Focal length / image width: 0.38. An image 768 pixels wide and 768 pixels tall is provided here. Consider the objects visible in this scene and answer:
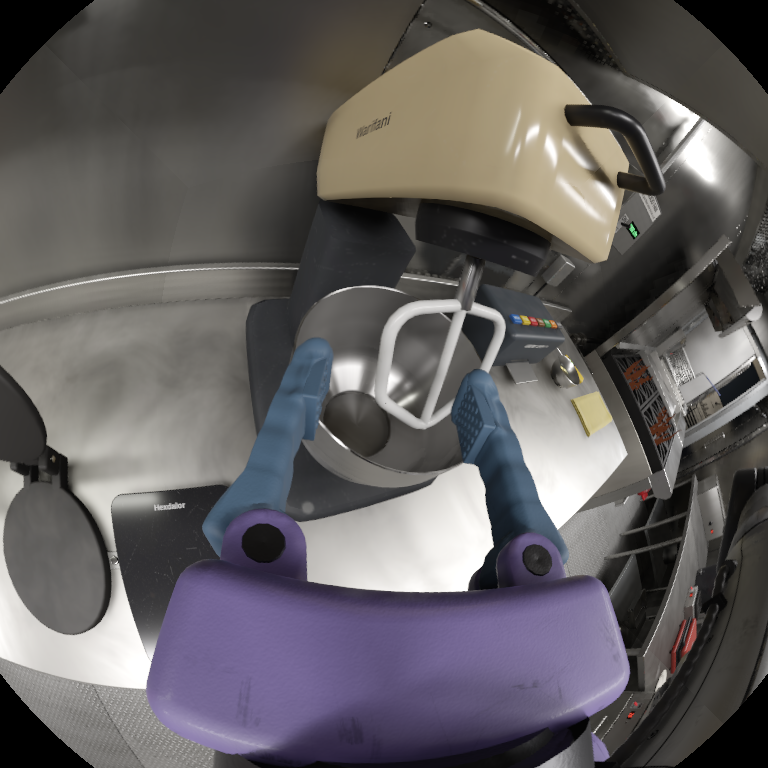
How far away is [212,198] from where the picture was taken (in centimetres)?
28.7

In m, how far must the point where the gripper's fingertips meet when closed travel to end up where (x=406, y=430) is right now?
0.246

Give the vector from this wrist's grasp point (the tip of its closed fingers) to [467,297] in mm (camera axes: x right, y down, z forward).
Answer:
(50, -56, 46)

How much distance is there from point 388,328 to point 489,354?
0.107m

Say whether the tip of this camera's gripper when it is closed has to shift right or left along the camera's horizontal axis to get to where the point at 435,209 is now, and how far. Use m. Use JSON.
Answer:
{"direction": "right", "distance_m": 0.023}

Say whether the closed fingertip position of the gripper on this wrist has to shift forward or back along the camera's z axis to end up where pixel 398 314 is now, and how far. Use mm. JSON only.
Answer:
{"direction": "forward", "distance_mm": 34}

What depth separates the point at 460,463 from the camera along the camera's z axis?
22.6 centimetres

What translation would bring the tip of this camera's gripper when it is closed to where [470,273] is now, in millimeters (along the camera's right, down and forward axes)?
(51, -71, 38)

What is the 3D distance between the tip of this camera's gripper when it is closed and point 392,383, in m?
0.259

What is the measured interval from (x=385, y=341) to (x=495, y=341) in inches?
4.19

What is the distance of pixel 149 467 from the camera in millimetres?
269

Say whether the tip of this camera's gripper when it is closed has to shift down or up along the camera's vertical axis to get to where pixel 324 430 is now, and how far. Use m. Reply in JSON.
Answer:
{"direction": "down", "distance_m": 0.034}

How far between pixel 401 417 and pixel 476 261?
0.125 meters

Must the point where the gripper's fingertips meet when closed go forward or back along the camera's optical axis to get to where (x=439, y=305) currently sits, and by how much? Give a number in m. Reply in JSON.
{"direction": "forward", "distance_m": 0.042}

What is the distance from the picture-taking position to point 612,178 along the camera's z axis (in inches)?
3.78

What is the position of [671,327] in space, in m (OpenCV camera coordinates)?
(1.979, -0.389, 1.264)

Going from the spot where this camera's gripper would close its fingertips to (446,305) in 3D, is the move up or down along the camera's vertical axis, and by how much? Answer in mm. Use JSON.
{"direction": "up", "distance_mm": 50}

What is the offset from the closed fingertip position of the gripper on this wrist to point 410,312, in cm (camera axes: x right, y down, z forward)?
(1.0, -4.2, 3.4)

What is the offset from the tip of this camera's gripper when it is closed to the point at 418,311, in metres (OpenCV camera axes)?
(0.015, -0.043, 0.036)

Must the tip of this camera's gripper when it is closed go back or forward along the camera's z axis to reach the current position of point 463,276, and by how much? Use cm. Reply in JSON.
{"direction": "forward", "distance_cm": 4.2}
